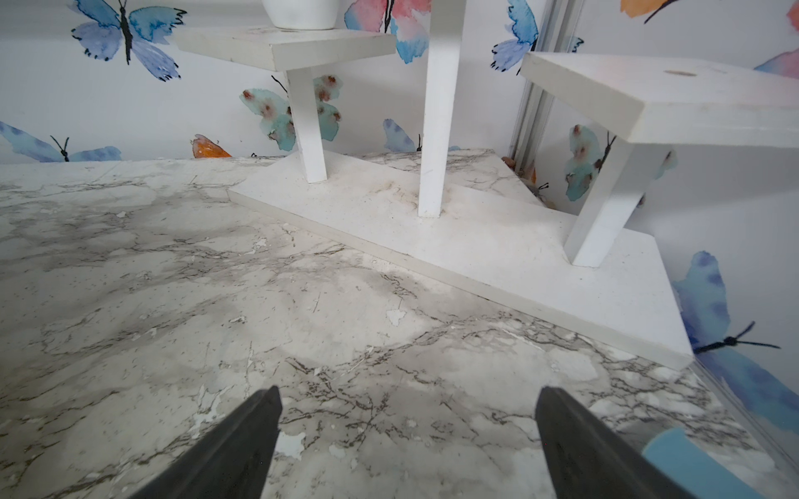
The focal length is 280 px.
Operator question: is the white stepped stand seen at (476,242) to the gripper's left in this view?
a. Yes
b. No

b

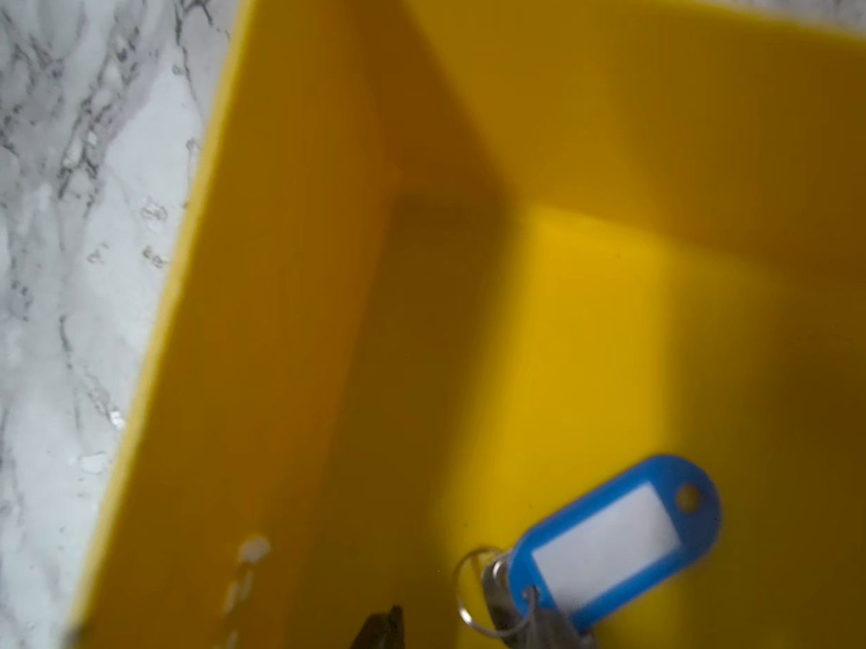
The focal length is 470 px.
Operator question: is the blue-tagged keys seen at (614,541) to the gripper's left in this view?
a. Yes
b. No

b

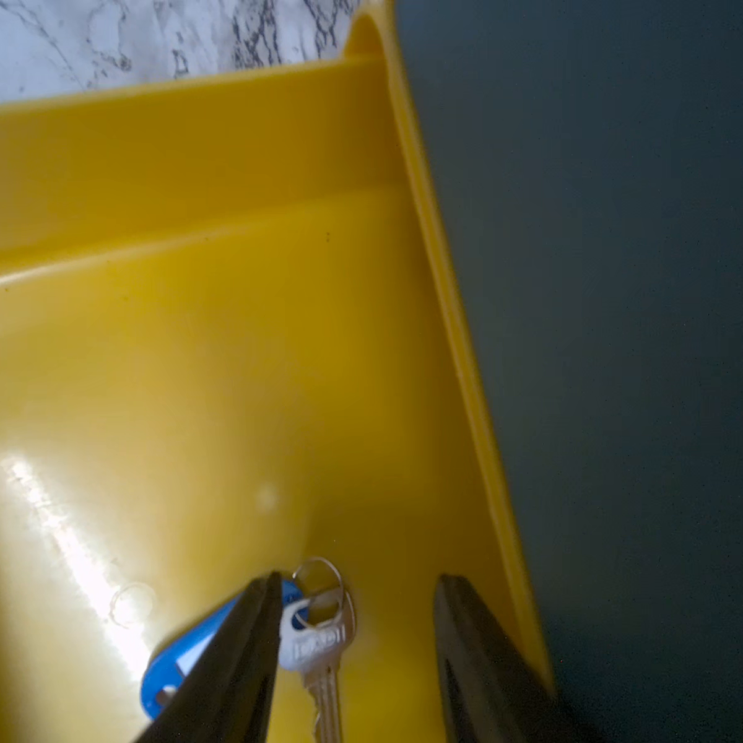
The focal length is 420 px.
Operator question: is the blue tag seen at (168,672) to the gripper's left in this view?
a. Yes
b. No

a

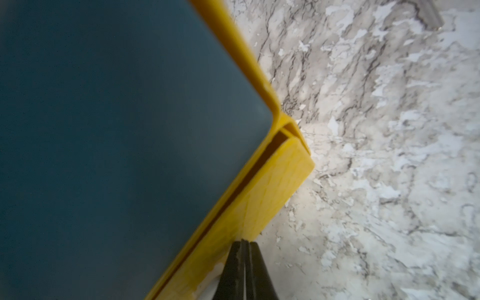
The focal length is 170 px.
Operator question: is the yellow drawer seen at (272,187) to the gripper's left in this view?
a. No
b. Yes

a

